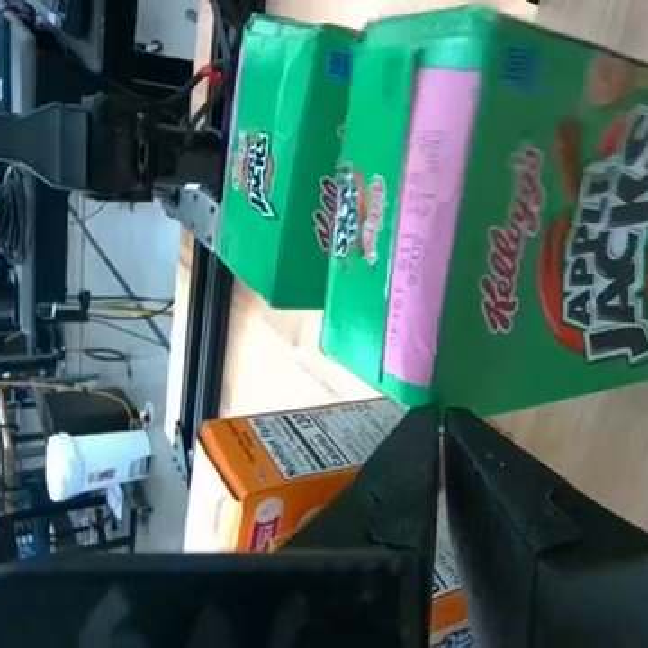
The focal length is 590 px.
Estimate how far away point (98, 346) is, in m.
4.807
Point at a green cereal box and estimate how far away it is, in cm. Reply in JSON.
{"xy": [564, 179], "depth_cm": 10.8}
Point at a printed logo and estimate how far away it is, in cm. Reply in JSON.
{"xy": [251, 173], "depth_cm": 15.6}
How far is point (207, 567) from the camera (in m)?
0.035
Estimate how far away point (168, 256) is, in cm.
342.4
